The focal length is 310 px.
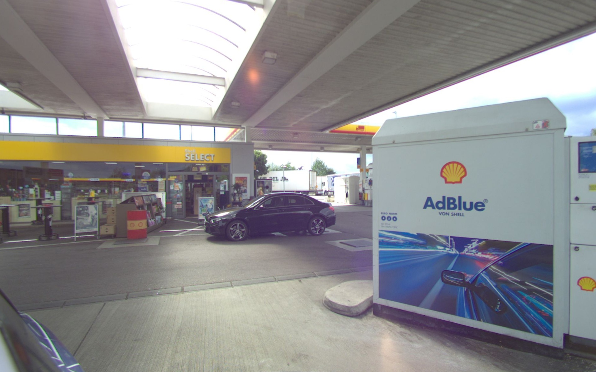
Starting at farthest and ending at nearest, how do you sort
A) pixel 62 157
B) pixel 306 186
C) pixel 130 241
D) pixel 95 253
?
pixel 306 186 → pixel 62 157 → pixel 130 241 → pixel 95 253

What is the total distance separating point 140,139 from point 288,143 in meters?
10.9

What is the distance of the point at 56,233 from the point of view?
11.9m

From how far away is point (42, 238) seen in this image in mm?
10175

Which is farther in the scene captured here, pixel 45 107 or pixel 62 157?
pixel 62 157

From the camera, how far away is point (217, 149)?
1663cm

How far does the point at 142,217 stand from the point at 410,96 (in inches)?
359

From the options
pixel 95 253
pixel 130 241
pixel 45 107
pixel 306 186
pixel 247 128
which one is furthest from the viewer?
pixel 306 186

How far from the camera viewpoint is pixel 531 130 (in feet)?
9.08

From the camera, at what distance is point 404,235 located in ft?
33.0

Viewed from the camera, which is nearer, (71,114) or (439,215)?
(439,215)

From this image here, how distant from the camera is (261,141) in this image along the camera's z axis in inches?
897

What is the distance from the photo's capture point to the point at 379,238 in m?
9.61

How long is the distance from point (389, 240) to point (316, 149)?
20108mm

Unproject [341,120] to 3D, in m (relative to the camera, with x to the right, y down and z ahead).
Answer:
(2.57, -3.39, 16.65)

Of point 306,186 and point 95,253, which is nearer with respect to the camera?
point 95,253

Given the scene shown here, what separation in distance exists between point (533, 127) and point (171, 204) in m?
15.0

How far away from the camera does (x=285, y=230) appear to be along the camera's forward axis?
32.8 ft

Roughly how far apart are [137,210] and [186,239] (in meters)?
2.14

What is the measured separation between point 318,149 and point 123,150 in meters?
17.5

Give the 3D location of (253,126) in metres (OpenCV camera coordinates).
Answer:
(-2.21, -3.17, 17.12)

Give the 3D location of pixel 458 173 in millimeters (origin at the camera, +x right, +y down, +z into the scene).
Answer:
(1667, -112, 3138)

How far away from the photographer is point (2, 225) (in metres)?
11.0
